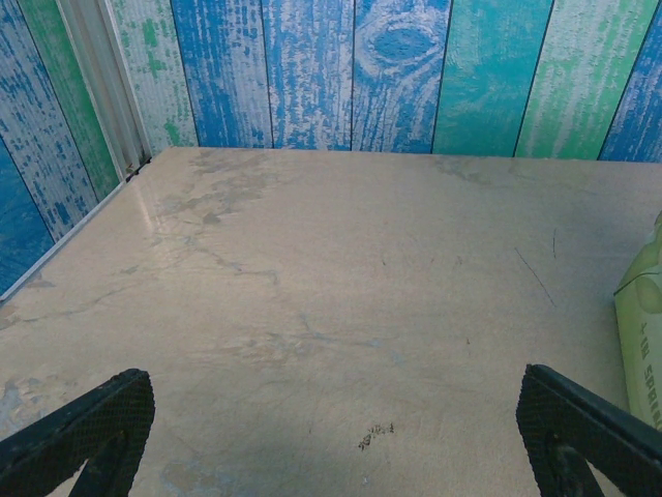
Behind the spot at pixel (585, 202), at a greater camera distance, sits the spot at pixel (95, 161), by 7.4 centimeters.
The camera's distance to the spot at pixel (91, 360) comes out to 23.9 centimeters.
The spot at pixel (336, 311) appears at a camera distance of 27.0 centimeters.
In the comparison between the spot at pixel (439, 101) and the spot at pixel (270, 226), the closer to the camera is the spot at pixel (270, 226).
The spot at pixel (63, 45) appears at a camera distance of 39.6 centimeters.
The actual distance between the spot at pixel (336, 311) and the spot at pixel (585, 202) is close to 27.1 centimeters.
